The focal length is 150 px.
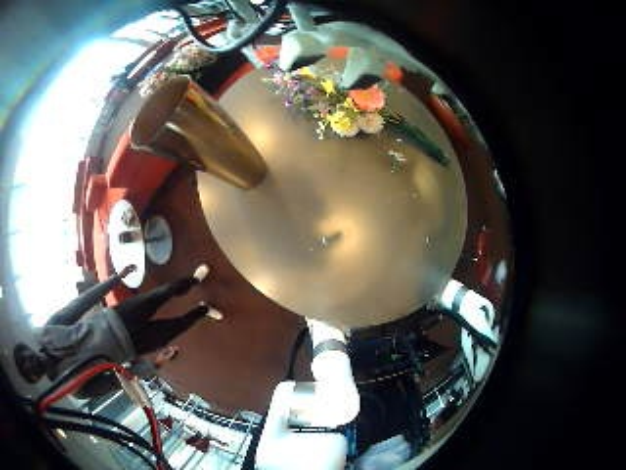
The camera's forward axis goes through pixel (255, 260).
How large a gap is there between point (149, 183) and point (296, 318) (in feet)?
6.496

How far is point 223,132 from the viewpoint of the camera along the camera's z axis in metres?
0.154

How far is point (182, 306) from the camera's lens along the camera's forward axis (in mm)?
1742

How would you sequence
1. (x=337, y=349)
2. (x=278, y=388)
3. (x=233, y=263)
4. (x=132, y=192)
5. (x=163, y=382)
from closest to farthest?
(x=278, y=388) → (x=337, y=349) → (x=233, y=263) → (x=132, y=192) → (x=163, y=382)

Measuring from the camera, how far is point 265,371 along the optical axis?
1541mm

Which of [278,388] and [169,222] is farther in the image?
[169,222]

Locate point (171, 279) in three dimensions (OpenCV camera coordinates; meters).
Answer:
(-1.058, 0.231, 1.711)

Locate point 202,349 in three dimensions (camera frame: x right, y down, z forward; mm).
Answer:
(-734, 1261, 1820)

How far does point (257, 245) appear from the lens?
0.377m

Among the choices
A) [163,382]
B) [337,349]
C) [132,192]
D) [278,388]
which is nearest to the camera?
[278,388]

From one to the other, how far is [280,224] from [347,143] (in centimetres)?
26.1

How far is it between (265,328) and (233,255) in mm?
1227

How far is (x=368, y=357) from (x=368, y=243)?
0.411m

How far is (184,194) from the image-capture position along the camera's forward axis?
4.562 feet

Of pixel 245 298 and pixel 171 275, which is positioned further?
pixel 171 275

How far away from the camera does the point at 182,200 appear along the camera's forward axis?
55.63 inches

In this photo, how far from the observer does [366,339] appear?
1.314 feet

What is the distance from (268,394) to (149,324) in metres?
1.939

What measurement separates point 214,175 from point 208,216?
0.183 meters

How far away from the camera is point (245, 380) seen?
170.1 cm

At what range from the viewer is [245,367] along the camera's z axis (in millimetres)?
1625

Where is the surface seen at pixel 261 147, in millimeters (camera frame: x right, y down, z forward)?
(18, -288, 314)

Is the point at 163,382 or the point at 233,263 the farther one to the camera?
the point at 163,382
